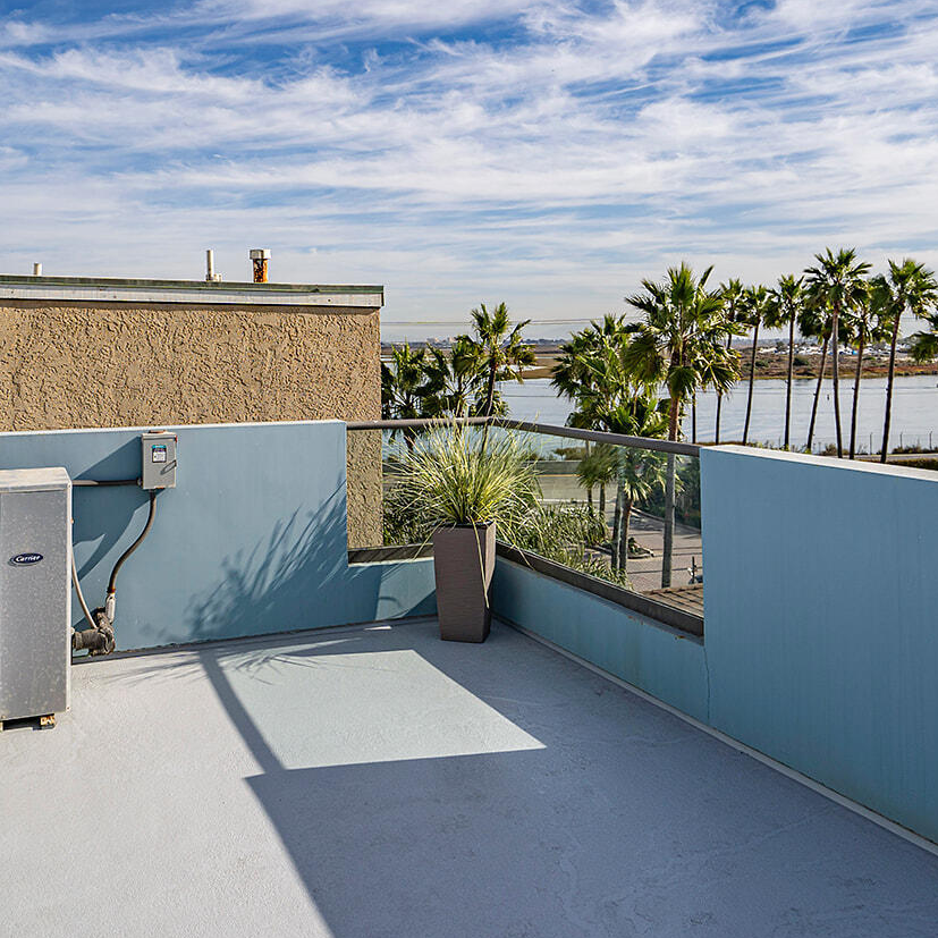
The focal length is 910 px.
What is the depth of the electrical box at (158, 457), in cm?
443.2
